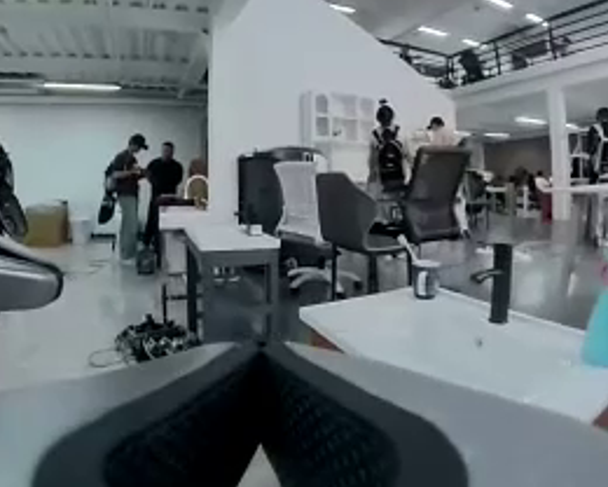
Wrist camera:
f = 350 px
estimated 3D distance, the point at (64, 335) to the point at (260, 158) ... 6.7 feet.
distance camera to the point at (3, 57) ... 11.4 feet.
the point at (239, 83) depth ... 9.9 feet.
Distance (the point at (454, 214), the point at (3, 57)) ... 19.0 feet.
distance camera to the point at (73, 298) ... 9.6 feet.
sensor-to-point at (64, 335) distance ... 7.2 feet.
